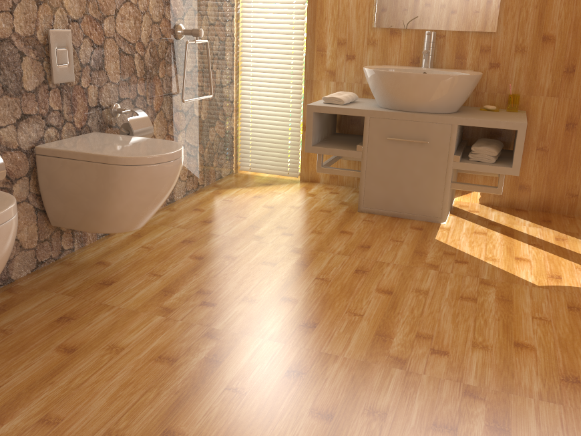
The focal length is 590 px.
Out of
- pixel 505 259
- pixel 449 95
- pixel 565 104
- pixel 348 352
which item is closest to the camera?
pixel 348 352

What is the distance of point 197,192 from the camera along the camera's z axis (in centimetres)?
355

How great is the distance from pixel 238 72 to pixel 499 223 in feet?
6.16

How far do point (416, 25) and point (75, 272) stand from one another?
2300 millimetres

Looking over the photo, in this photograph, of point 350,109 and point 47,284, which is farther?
point 350,109

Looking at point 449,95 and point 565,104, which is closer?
point 449,95

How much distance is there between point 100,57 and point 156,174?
27.8 inches

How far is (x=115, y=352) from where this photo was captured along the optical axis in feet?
6.04

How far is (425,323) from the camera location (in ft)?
6.88

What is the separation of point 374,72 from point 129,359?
1.99m

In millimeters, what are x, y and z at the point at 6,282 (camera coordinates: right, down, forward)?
(-1064, 241, 2224)

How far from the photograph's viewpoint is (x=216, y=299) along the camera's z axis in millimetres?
2212

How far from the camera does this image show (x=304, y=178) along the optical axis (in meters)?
3.91

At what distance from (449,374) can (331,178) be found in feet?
7.17

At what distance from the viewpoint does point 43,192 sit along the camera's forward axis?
2309mm

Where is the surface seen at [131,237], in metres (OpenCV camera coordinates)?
(-0.75, 0.09, 2.80)

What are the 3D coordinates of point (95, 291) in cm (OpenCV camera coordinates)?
(-74, 28, 225)

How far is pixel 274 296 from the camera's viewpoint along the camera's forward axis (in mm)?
2257

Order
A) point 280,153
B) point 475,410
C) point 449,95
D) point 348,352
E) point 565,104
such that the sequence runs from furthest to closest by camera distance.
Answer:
1. point 280,153
2. point 565,104
3. point 449,95
4. point 348,352
5. point 475,410

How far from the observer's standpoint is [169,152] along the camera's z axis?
7.34 feet

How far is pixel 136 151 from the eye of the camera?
2.23 metres

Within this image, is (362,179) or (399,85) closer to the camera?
(399,85)

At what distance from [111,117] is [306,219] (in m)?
1.11
